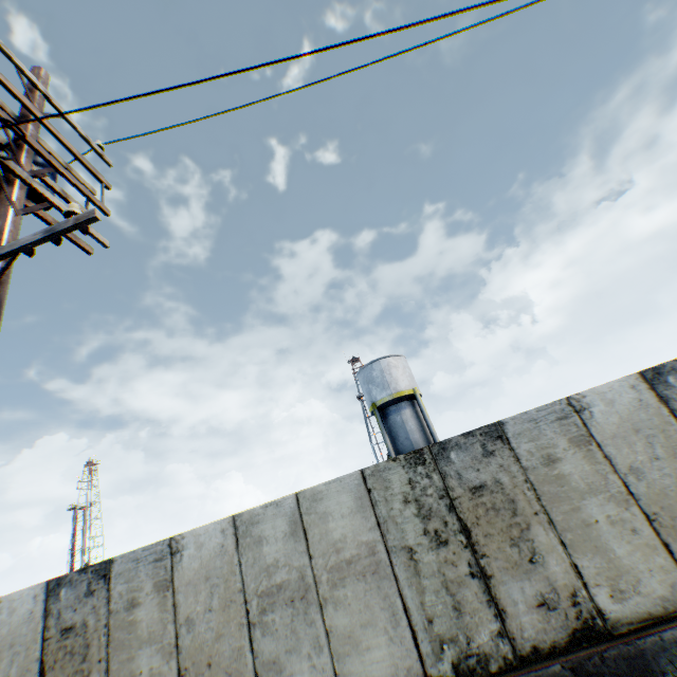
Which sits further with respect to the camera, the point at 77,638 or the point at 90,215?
the point at 77,638

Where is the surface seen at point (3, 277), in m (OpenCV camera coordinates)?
(-3.14, -0.57, 3.17)

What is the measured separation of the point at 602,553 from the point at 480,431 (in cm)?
219

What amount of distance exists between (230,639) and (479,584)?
3900 millimetres

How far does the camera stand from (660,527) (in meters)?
4.75

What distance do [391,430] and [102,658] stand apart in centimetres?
1972

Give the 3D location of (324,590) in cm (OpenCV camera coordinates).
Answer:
(-22, 392, 526)

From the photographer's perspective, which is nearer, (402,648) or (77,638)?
(402,648)

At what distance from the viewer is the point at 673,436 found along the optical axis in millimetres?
5156

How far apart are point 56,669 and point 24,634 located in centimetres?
93

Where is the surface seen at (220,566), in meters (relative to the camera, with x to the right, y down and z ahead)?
(-1.99, 3.84, 5.71)

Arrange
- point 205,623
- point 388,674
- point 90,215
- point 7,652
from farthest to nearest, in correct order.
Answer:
point 7,652, point 205,623, point 388,674, point 90,215

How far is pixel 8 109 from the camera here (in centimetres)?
429

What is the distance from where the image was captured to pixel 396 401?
2394 cm

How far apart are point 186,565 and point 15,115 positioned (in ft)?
23.3

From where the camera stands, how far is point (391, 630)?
16.0 feet

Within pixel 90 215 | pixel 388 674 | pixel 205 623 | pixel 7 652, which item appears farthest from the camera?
pixel 7 652

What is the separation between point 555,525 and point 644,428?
208 cm

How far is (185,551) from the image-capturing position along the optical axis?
592 centimetres

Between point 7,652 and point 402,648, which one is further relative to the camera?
point 7,652

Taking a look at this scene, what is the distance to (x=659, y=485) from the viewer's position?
4.95 m

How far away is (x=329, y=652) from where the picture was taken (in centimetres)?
493

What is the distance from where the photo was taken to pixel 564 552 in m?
4.85
